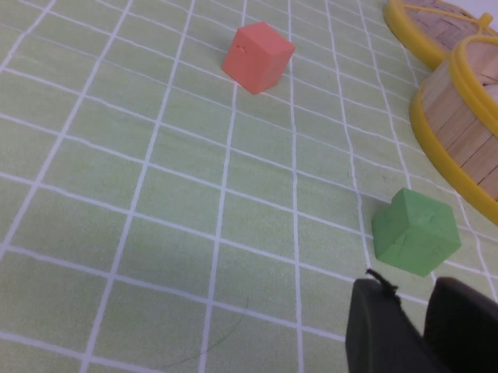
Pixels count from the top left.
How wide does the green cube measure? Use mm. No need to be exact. 54 millimetres
